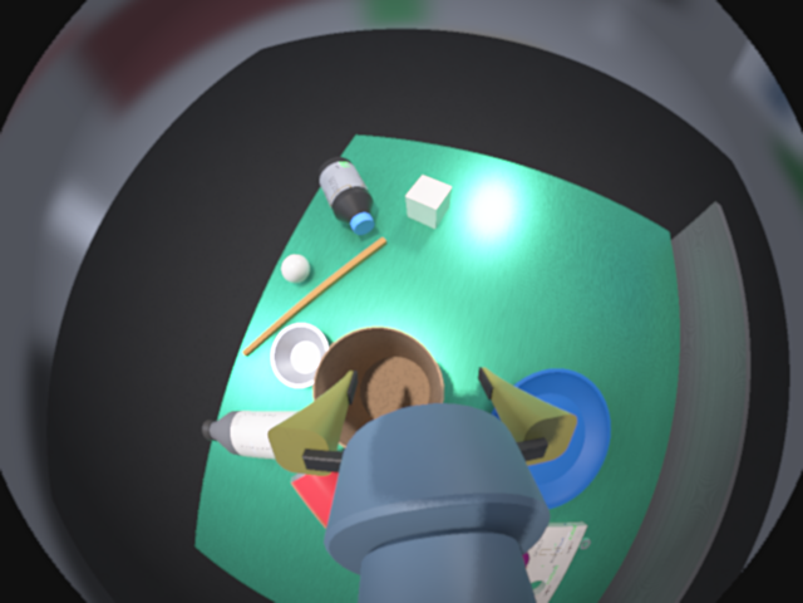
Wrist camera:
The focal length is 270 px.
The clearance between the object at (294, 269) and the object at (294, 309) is 2.2 cm.
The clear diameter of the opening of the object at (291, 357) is 7.3 cm.
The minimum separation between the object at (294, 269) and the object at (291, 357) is 6.3 cm.
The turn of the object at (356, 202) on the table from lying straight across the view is 64 degrees.
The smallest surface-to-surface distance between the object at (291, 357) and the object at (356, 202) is 13.7 cm.
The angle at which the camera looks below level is 71 degrees.
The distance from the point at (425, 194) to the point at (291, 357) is 28.3 cm.
